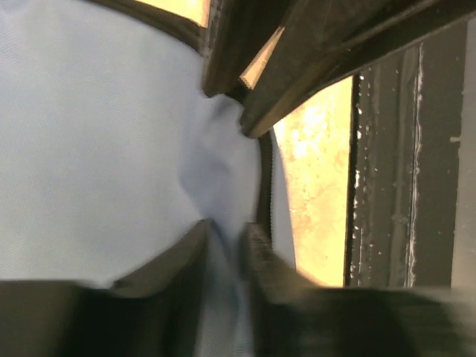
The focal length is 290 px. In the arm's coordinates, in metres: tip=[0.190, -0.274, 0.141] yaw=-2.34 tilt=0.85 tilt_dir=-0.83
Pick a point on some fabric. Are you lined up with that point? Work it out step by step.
Fabric: at (117, 155)
Spot straight below the gripper: (226, 226)
Error right in the picture ≈ -0.059 m
Error up in the picture ≈ 0.038 m
Picture right, in the arm's axes = (cos(yaw), sin(yaw)) = (cos(-2.34), sin(-2.34)) = (-0.696, -0.718)
Picture up, in the arm's axes = (-sin(yaw), cos(yaw)) = (0.718, -0.696)
Move = error right × picture right + error up × picture up = -0.059 × (-0.696, -0.718) + 0.038 × (0.718, -0.696) = (0.068, 0.016) m
Target = tip + move = (0.190, -0.274) + (0.068, 0.016) = (0.258, -0.258) m
Distance to move = √(0.068² + 0.016²) = 0.070 m
Lined up (within 0.02 m)? 0.070 ≥ 0.02, so no
